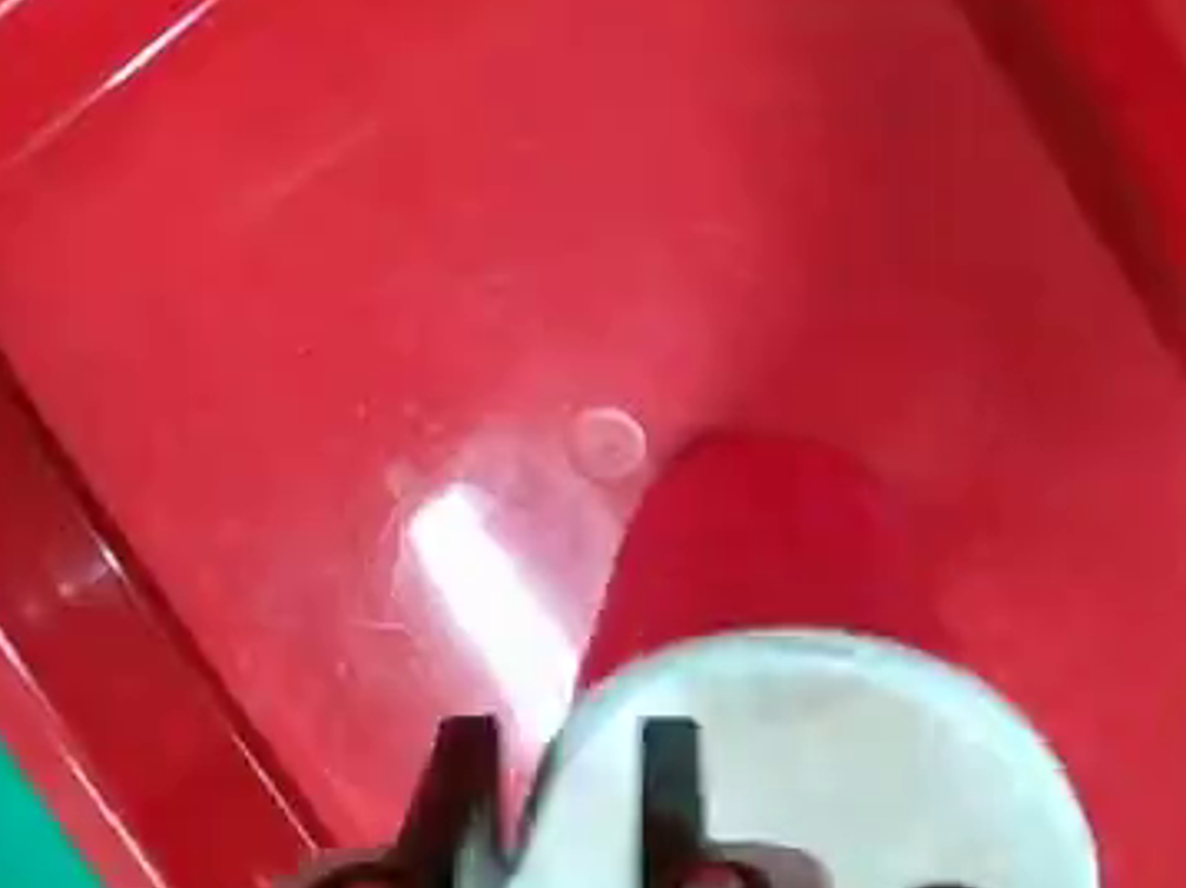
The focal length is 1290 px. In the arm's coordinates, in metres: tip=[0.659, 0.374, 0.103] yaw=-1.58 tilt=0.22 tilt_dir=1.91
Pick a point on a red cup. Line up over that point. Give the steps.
Red cup: at (760, 684)
Going straight down, the gripper lands at: (576, 773)
Gap right in the image ≈ 0.023 m
Gap up in the image ≈ 0.014 m
Image right, in the arm's axes = (cos(yaw), sin(yaw)) = (cos(-1.58), sin(-1.58)) = (-0.009, -1.000)
Image up, in the arm's axes = (-sin(yaw), cos(yaw)) = (1.000, -0.009)
Move = gap right × image right + gap up × image up = 0.023 × (-0.009, -1.000) + 0.014 × (1.000, -0.009) = (0.014, -0.023) m
New position = tip + move = (0.659, 0.374) + (0.014, -0.023) = (0.673, 0.351) m
Distance to move = √(0.014² + (-0.023)²) = 0.027 m
Lined up already (within 0.02 m)? 0.027 ≥ 0.02, so no
